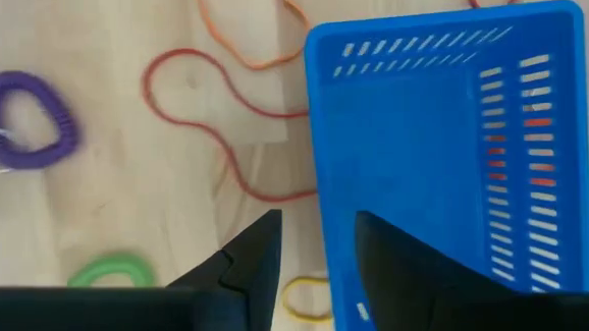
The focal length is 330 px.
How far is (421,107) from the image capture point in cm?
18.6

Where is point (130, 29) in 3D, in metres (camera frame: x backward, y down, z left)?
(-0.172, -0.072, 0.086)

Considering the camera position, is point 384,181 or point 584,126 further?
point 384,181

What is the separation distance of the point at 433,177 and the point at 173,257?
15.7cm

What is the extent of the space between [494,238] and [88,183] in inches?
9.16

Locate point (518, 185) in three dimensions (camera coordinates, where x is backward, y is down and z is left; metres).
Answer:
(-0.169, 0.011, -0.115)

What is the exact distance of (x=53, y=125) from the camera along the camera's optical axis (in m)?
0.175

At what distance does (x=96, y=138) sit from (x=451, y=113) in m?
0.198

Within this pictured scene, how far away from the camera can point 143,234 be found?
186 mm

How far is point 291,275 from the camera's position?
7.66 inches

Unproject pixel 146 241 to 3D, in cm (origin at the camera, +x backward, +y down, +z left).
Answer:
(-18.6, 4.3, 8.4)

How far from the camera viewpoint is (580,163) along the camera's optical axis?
0.136 meters

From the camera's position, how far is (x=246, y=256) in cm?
7.1

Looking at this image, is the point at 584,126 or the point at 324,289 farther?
the point at 324,289

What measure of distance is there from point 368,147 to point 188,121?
101mm

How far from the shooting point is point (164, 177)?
18.3 cm

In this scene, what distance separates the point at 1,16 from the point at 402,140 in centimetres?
22.1

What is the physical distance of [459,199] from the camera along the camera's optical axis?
19.4 cm

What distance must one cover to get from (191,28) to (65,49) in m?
0.066

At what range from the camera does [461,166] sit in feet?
0.630

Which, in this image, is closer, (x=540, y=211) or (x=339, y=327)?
(x=339, y=327)
